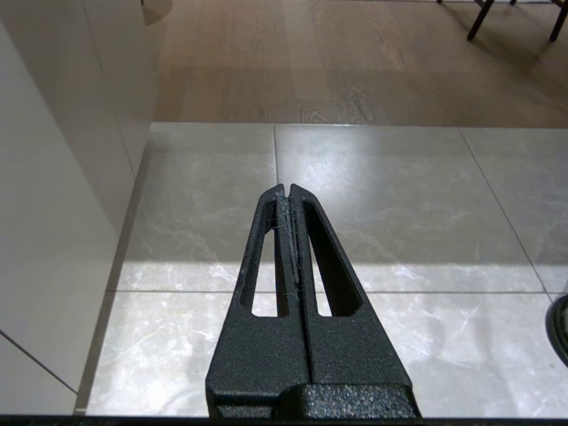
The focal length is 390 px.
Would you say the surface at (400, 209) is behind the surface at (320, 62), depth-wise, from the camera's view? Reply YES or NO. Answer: NO
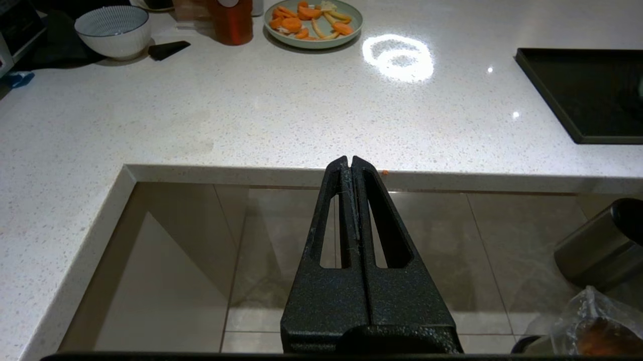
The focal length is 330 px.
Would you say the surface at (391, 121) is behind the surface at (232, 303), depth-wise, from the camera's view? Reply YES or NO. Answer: NO
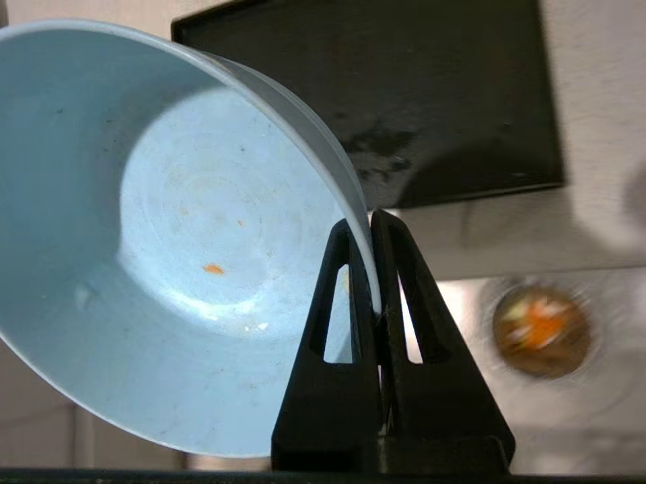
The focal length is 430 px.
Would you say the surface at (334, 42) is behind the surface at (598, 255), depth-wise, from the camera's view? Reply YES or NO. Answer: YES
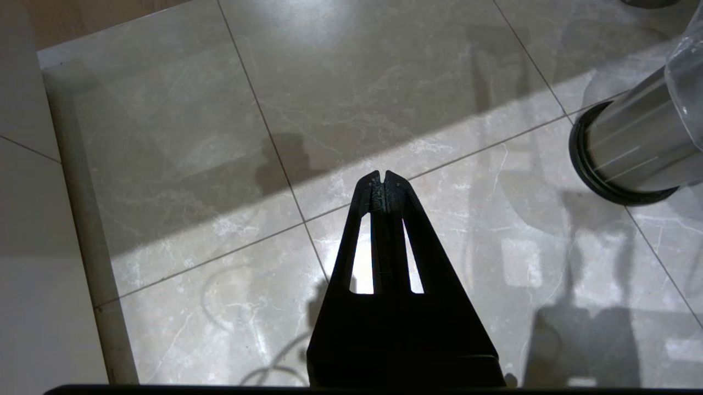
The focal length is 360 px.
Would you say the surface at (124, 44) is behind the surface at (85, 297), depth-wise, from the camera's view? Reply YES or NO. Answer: YES
